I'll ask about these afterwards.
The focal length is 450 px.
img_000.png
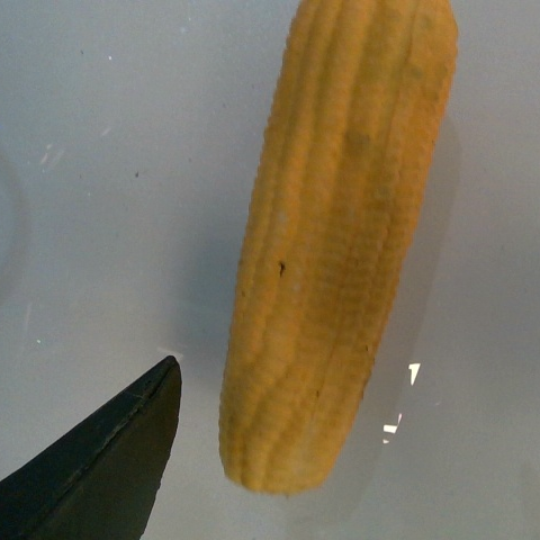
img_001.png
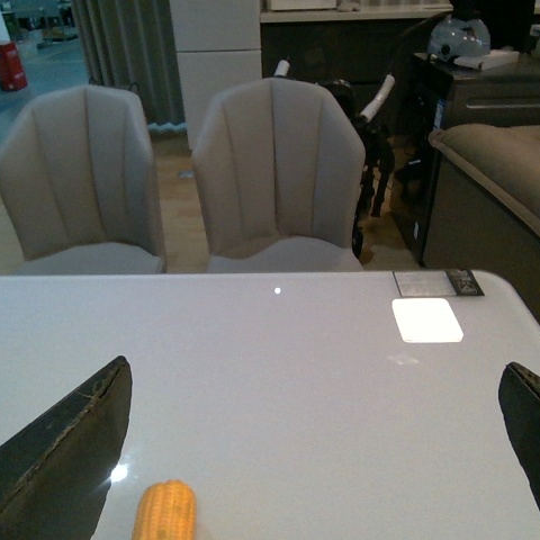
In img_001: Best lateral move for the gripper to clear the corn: right.
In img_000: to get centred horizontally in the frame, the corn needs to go left.
